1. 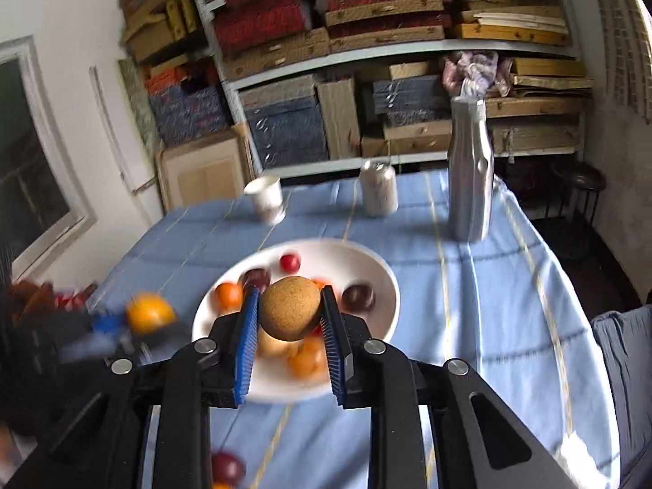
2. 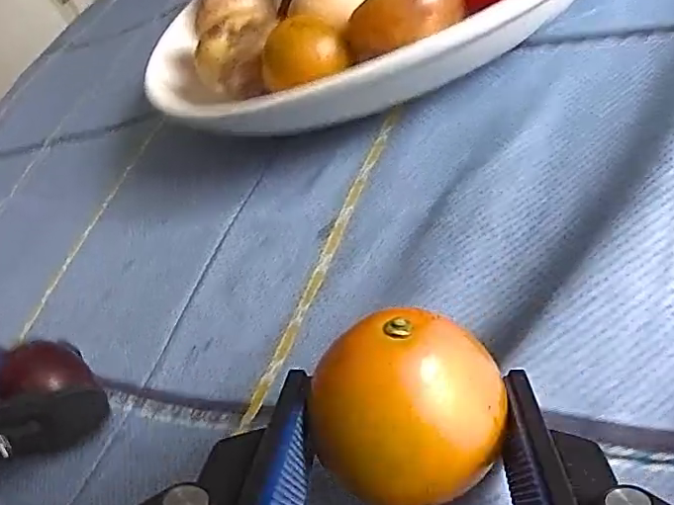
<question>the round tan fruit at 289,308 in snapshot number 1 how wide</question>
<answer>23 mm</answer>
